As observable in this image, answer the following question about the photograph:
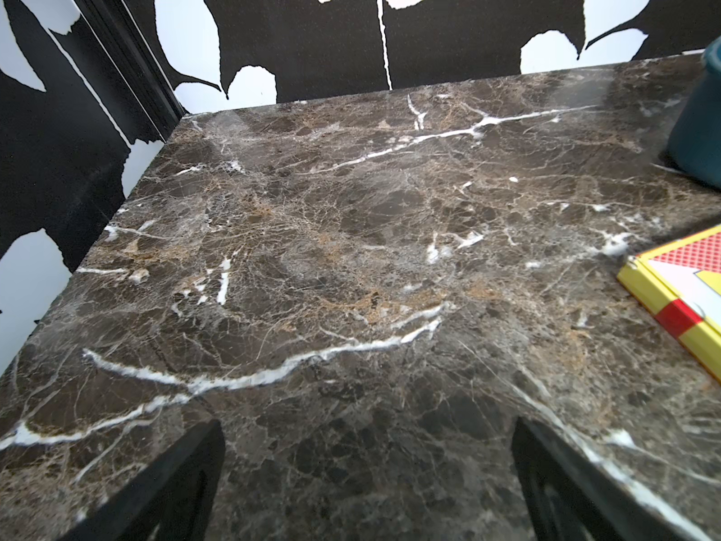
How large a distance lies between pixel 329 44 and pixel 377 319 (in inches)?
12.74

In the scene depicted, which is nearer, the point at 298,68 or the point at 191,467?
the point at 191,467

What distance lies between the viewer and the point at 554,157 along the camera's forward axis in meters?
0.246

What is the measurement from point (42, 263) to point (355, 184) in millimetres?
273

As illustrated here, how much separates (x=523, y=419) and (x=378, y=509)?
0.076 meters

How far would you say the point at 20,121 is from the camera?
257mm

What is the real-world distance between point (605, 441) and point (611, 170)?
0.632 ft

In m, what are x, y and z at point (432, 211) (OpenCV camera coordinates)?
(0.055, -0.042, 0.229)

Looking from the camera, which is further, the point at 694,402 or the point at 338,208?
the point at 338,208

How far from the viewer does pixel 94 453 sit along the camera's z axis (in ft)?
0.531

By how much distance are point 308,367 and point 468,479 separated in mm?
92

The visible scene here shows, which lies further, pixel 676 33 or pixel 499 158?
pixel 676 33

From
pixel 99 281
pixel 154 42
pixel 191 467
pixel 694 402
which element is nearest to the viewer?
pixel 191 467

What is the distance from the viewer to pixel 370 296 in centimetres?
19.3

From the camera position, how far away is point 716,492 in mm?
119

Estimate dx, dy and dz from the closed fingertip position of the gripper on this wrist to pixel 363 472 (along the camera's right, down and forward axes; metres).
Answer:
(-0.001, 0.038, 0.044)

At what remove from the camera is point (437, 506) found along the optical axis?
0.425 ft

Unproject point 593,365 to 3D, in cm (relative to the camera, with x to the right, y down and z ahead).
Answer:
(11.8, 4.5, 15.1)

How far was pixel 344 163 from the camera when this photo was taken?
0.280 m

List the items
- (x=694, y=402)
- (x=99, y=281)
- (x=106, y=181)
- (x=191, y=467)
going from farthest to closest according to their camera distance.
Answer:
(x=106, y=181), (x=99, y=281), (x=694, y=402), (x=191, y=467)

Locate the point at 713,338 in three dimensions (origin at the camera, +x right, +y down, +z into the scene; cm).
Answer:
(16.0, 2.9, 13.4)

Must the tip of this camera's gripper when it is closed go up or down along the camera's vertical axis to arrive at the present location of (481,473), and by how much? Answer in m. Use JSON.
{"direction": "down", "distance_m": 0.035}

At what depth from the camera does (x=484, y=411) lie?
0.483 feet

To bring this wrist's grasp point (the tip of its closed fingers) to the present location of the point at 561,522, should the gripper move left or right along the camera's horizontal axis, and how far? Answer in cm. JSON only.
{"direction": "right", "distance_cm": 5.0}

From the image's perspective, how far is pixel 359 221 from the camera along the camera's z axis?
234mm

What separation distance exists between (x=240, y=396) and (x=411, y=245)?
0.136 metres

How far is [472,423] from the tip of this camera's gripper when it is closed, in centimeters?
7.3
